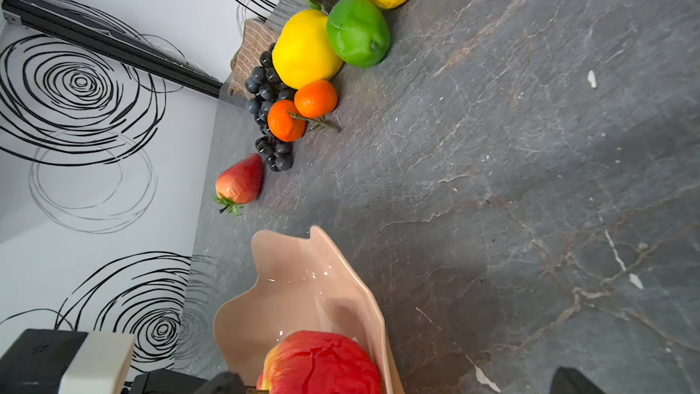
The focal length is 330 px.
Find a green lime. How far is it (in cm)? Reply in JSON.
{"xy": [359, 32], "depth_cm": 26.7}
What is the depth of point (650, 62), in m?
0.143
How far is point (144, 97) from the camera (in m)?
0.757
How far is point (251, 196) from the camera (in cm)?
45.2
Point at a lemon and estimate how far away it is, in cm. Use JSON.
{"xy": [307, 62], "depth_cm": 32.8}
